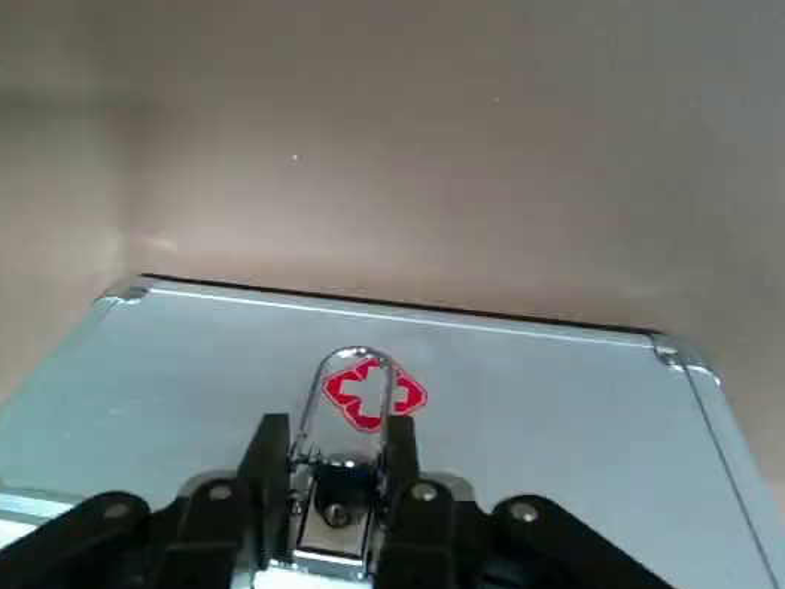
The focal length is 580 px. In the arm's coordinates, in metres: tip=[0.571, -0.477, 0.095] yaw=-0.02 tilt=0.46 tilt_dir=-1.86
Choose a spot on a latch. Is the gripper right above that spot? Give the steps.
Latch: pixel (334, 516)
Going straight down, the gripper lands at: (339, 446)
Gap right in the image ≈ 0.002 m
Gap up in the image ≈ -0.002 m
Image right, in the arm's axes = (cos(yaw), sin(yaw)) = (cos(-0.02), sin(-0.02)) = (1.000, -0.020)
Image up, in the arm's axes = (-sin(yaw), cos(yaw)) = (0.020, 1.000)
Move = gap right × image right + gap up × image up = 0.002 × (1.000, -0.020) + (-0.002) × (0.020, 1.000) = (0.002, -0.002) m
Goal = tip + move = (0.571, -0.477) + (0.002, -0.002) = (0.573, -0.479) m
Distance to move = √(0.002² + (-0.002)²) = 0.003 m
Lined up (within 0.02 m)? 0.003 < 0.02, so yes
